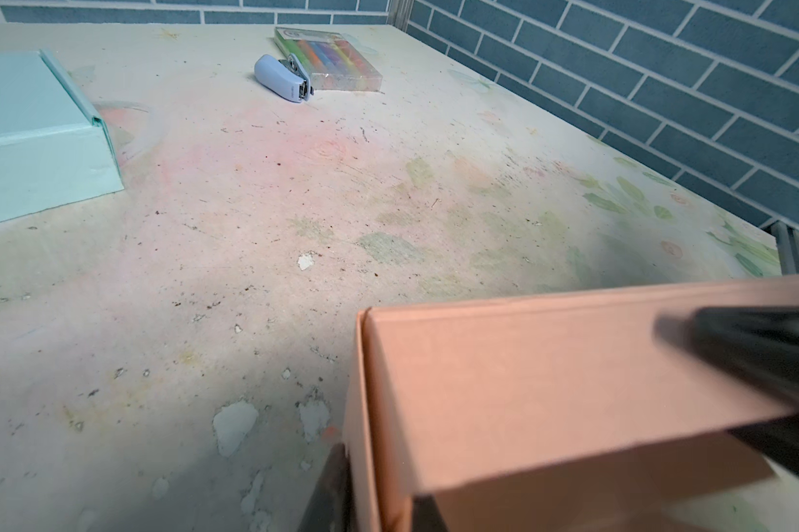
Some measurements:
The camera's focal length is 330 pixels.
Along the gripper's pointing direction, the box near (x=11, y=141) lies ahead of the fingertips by 125 mm.
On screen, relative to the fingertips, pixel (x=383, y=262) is higher.
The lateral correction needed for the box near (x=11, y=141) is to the left.
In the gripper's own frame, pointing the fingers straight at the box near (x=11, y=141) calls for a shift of 186 mm to the left and 66 mm up.
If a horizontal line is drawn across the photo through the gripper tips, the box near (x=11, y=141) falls above it.
